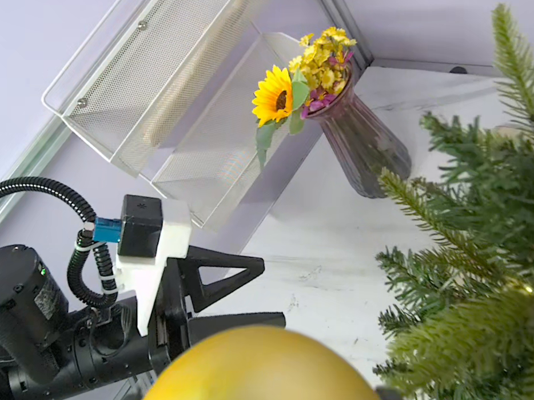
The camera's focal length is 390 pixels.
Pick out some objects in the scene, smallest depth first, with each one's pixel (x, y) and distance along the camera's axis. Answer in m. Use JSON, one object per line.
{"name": "yellow flower bouquet", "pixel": [313, 80], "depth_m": 0.492}
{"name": "yellow sunflower", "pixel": [273, 100], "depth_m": 0.511}
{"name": "purple glass vase", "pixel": [363, 146], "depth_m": 0.582}
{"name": "white mesh basket", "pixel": [213, 166], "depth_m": 0.685}

